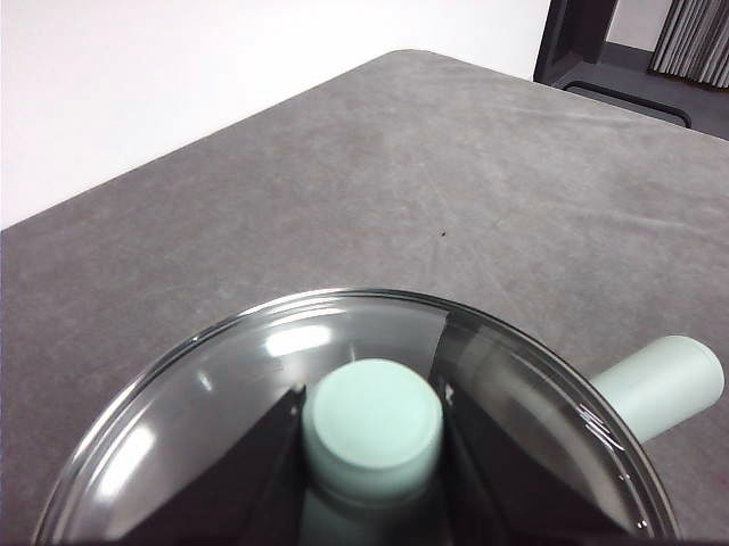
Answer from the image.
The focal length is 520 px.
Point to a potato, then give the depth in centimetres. I can't tell, because I don't see any potato.
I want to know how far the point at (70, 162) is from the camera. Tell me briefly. 45.4cm or so.
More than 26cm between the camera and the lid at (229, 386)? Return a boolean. False
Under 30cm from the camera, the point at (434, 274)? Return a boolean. False
